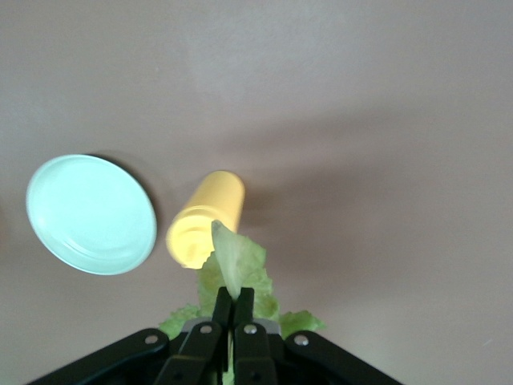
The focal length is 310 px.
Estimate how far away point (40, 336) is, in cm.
59.6
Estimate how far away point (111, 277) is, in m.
0.535
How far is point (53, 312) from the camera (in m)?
0.572
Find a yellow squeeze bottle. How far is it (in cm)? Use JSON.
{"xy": [218, 198], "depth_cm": 35.9}
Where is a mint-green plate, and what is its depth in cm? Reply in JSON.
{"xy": [91, 214], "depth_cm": 48.8}
